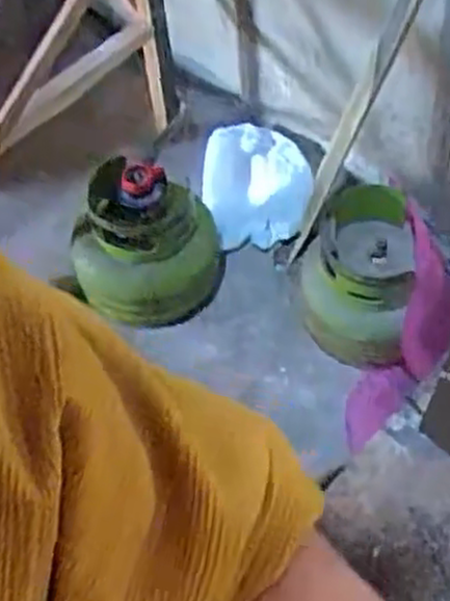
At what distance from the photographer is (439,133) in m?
1.42

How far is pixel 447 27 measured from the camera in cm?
126.2

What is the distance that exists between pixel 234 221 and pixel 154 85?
1.079ft

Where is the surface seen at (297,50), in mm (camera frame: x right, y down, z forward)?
(138, -473, 1514)

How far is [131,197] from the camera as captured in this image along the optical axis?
4.467 ft

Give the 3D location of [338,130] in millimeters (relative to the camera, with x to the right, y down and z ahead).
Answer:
(226, -338, 1588)

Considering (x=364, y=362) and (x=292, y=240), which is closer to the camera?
(x=364, y=362)

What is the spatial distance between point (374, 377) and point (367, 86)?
53.6 cm

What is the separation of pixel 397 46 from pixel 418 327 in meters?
0.48

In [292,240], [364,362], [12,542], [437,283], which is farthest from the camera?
[292,240]

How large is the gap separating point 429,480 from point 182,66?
4.635 feet

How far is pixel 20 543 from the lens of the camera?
0.706ft

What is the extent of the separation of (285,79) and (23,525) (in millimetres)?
1484

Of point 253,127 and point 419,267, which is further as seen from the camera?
point 253,127

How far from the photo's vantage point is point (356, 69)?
57.12 inches

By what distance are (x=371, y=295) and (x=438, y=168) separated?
1.006 feet

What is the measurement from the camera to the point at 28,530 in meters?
0.21

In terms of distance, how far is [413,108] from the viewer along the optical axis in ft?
4.65

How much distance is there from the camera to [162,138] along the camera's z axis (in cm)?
170.1

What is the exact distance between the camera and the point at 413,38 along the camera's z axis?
52.16 inches

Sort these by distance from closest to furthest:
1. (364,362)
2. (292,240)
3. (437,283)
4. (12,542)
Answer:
(12,542) → (437,283) → (364,362) → (292,240)

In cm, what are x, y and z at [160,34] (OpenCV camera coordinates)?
(-12.2, -50.8, 155.1)

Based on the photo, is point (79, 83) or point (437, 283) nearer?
point (437, 283)
